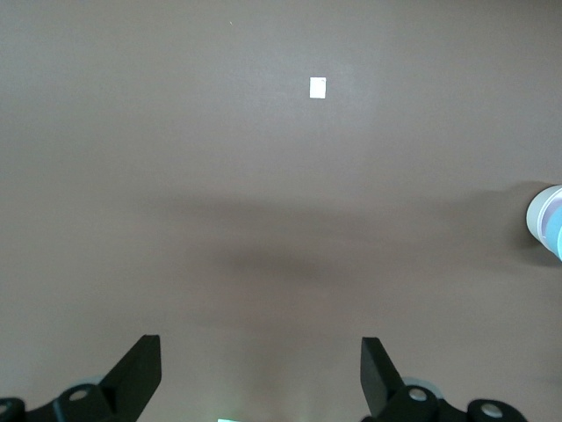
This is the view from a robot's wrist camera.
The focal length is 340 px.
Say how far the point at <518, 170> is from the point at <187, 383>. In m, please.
0.722
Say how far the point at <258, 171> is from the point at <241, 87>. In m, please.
0.138
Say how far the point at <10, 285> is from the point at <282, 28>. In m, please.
0.670
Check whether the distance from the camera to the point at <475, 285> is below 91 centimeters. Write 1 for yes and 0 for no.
1
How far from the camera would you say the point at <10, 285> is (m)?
0.633
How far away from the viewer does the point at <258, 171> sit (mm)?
575
